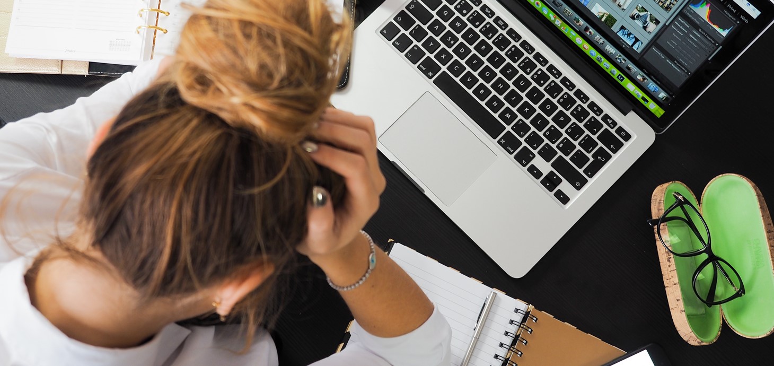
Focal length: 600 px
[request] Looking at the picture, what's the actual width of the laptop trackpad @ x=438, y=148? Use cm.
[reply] Something like 10.9 cm.
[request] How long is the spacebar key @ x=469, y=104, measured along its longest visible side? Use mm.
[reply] About 96 mm, I think.
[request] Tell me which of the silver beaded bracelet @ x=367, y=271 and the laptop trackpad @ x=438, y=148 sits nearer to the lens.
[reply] The closer one is the silver beaded bracelet.
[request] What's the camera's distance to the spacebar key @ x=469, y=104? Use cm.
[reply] The spacebar key @ x=469, y=104 sits about 67.2 cm away.
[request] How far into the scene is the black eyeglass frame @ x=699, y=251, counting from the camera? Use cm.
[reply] The depth is 62.5 cm.
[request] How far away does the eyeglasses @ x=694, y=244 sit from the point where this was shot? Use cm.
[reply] It's about 65.9 cm away.
